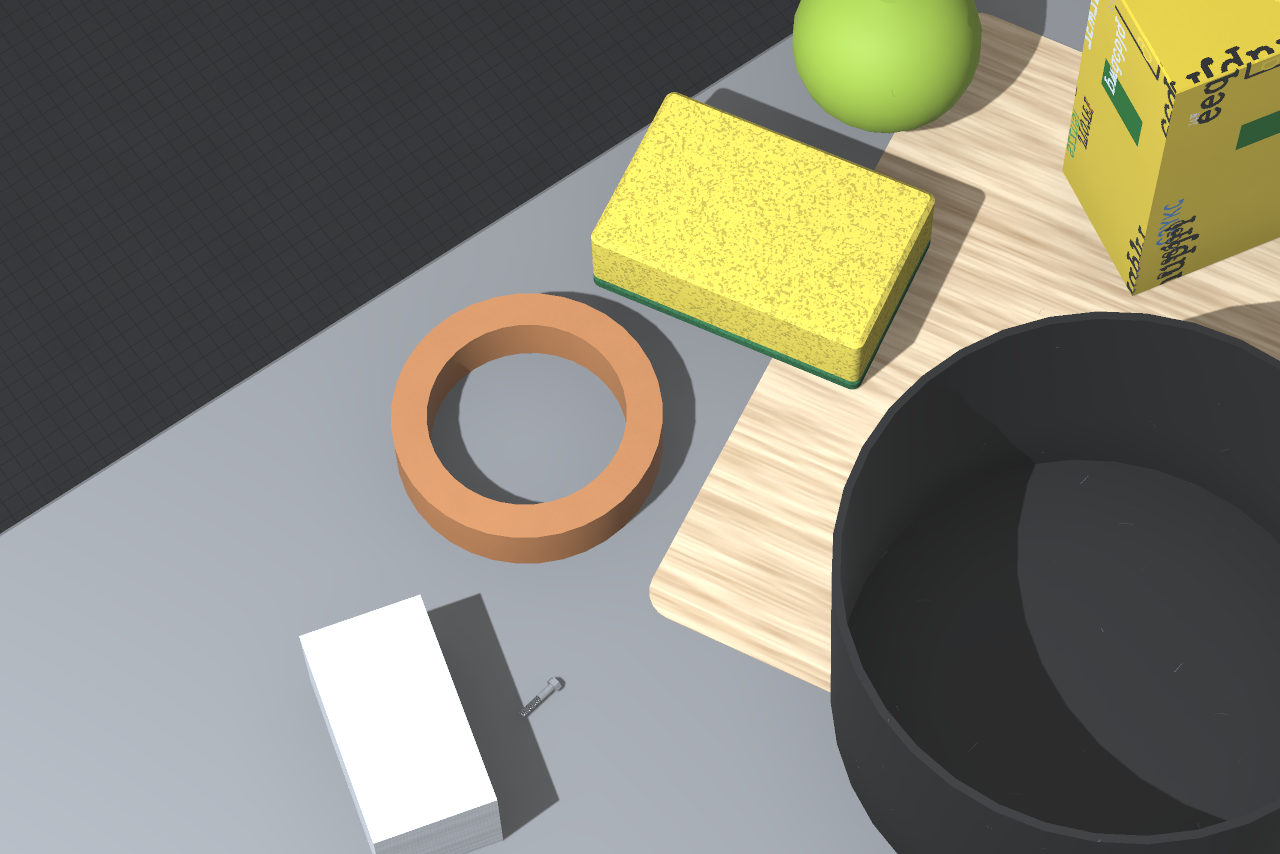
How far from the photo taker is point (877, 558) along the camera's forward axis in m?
1.417

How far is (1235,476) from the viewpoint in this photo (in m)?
1.410

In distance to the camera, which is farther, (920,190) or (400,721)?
(920,190)

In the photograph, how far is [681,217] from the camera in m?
1.448

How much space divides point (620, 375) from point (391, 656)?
0.489ft

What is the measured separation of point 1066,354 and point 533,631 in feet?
0.743

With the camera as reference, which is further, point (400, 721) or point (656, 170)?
point (656, 170)

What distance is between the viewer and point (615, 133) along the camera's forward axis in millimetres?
2496

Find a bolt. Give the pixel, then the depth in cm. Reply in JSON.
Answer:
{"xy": [541, 696], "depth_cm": 140.0}

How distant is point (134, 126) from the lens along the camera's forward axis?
2505 millimetres

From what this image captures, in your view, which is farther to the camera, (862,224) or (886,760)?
(862,224)

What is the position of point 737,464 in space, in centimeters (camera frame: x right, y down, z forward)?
(3.7, 1.4, 144.4)

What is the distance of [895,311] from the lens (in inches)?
57.72

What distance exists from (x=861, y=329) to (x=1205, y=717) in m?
0.194

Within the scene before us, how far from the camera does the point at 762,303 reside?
1432 mm

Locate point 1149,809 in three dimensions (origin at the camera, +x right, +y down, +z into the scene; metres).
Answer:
(0.186, 0.140, 1.376)

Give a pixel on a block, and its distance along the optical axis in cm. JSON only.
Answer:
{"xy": [402, 733], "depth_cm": 135.3}

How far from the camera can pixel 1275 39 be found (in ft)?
4.403

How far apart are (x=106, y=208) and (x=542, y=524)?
1129 mm
